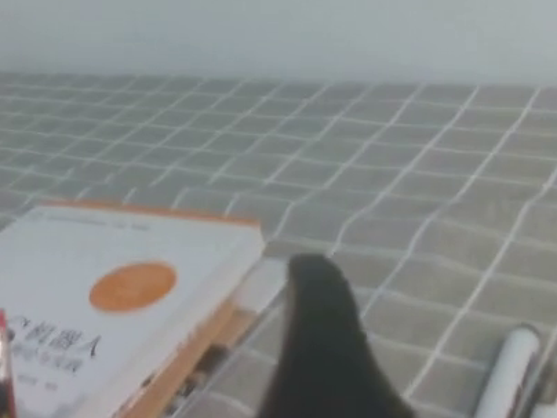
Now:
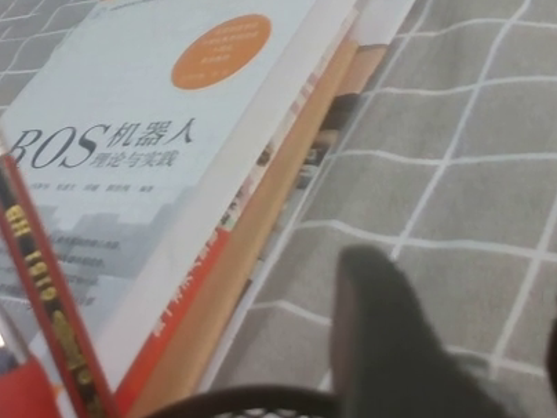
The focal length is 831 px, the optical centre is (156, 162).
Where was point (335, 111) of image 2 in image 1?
[209, 356]
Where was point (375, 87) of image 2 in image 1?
[242, 346]
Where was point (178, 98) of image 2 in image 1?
[91, 315]
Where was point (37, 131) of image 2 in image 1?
out of view
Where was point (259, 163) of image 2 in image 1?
[142, 385]
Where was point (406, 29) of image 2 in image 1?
[273, 305]
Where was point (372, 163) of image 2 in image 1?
[227, 409]
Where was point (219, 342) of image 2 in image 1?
out of view
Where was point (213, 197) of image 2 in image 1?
[102, 407]
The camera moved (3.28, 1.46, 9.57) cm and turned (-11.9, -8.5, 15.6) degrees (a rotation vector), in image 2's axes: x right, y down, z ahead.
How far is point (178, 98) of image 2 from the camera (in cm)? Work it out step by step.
Match in image 1: (91, 315)
Lens distortion: small
Without the rotation = (91, 315) rotated by (11.9, 8.5, -15.6) degrees = (233, 138)
Shift in x = 233 - 178 = 55 px
Pixels from centre = 233 - 156 = 77 px
Depth = (focal length * move right - pixels from centre * move ahead) / shift = (831 * 3.28 - 77 * 9.57) / 55 = (2725.68 - 736.89) / 55 = 1988.79 / 55 = 36.2 cm
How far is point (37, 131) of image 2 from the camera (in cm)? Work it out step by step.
Match in image 1: out of view, so can't triangulate
Estimated depth ≈ 41.7 cm
